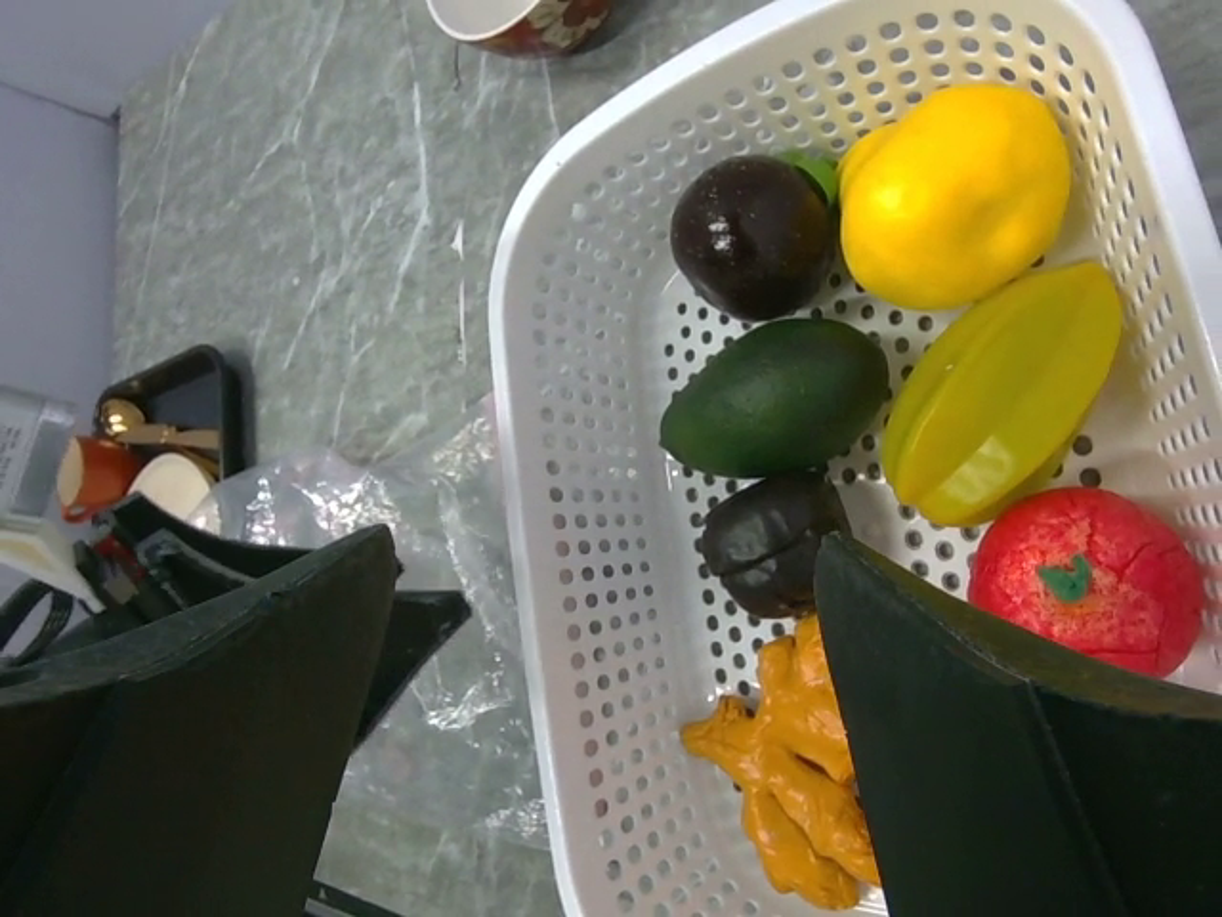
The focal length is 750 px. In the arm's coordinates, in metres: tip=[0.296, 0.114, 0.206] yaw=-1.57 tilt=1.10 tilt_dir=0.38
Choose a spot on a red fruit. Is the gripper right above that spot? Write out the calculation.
Red fruit: pixel (1079, 564)
Going straight down, the gripper lands at: (897, 537)
Error right in the picture ~ 0.070 m
Error up in the picture ~ -0.007 m
Picture right, in the arm's axes = (cos(yaw), sin(yaw)) = (cos(-1.57), sin(-1.57)) = (0.001, -1.000)
Picture up, in the arm's axes = (-sin(yaw), cos(yaw)) = (1.000, 0.001)
Move = error right * picture right + error up * picture up = 0.070 * (0.001, -1.000) + (-0.007) * (1.000, 0.001) = (-0.007, -0.070) m
Goal = tip + move = (0.296, 0.114) + (-0.007, -0.070) = (0.289, 0.044) m
Distance to move = sqrt((-0.007)**2 + (-0.070)**2) = 0.070 m
Lined up (within 0.02 m)? 0.070 >= 0.02, so no
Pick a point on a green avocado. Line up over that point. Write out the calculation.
Green avocado: pixel (795, 390)
Going straight down, the gripper lands at: (897, 537)
Error right in the picture ~ -0.017 m
Error up in the picture ~ 0.053 m
Picture right, in the arm's axes = (cos(yaw), sin(yaw)) = (cos(-1.57), sin(-1.57)) = (0.001, -1.000)
Picture up, in the arm's axes = (-sin(yaw), cos(yaw)) = (1.000, 0.001)
Move = error right * picture right + error up * picture up = -0.017 * (0.001, -1.000) + 0.053 * (1.000, 0.001) = (0.053, 0.017) m
Goal = tip + move = (0.296, 0.114) + (0.053, 0.017) = (0.349, 0.131) m
Distance to move = sqrt(0.053**2 + 0.017**2) = 0.056 m
Lined up before moving (within 0.02 m)? 0.056 >= 0.02, so no
